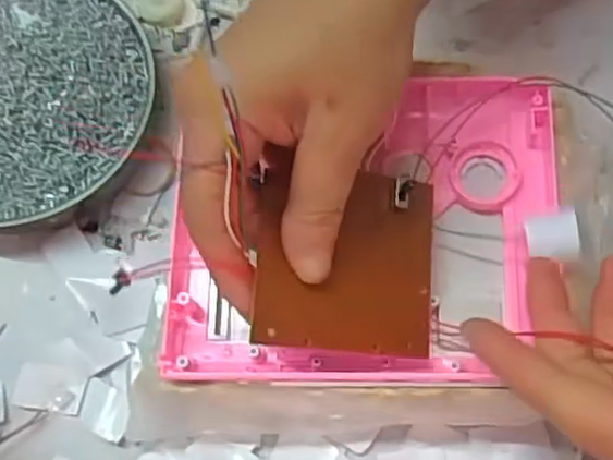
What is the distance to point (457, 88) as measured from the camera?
31.5cm

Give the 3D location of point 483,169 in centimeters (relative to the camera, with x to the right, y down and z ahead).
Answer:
(8.0, -2.7, 31.4)

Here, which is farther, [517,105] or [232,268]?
[517,105]

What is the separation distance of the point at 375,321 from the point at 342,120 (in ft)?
0.264

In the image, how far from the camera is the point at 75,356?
328 mm

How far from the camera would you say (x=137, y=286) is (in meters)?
0.339

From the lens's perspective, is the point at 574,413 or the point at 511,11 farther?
the point at 511,11

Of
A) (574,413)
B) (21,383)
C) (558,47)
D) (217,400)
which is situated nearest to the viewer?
(574,413)

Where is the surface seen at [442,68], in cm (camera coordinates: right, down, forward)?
(6.1, -7.2, 31.4)

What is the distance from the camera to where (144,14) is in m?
0.387

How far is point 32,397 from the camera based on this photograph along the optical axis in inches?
12.74

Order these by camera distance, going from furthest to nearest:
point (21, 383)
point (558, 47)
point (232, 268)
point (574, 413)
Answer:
1. point (558, 47)
2. point (21, 383)
3. point (232, 268)
4. point (574, 413)

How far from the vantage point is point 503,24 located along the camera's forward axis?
370 millimetres

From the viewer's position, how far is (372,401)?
278 millimetres

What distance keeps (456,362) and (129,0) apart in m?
0.261

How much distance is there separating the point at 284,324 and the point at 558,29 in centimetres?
22.3

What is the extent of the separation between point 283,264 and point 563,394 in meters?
0.110

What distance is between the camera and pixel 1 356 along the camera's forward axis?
1.095 ft

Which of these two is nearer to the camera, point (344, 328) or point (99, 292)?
point (344, 328)

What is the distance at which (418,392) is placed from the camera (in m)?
0.272

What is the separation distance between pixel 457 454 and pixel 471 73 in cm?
16.9

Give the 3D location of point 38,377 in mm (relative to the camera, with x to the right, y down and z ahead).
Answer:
(-120, 67, 325)

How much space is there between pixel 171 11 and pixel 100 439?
219 millimetres
